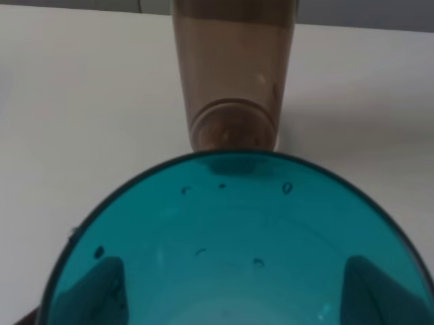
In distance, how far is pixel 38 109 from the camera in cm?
33.1

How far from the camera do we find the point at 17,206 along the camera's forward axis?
27.5cm

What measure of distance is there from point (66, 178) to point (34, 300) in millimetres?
85

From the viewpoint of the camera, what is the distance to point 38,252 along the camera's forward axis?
0.833 ft

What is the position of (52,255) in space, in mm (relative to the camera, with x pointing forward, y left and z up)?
(253, 101, -56)

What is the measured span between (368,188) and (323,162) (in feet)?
0.115

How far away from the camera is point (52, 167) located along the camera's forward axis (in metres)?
0.295

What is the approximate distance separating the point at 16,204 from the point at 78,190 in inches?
1.56

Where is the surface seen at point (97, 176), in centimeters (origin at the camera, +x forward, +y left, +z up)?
(28.9, 8.5, -0.9)

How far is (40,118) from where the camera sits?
32.6 centimetres

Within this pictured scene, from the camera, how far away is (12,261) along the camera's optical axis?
250 mm

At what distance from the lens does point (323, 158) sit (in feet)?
0.981

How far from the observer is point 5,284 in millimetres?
241
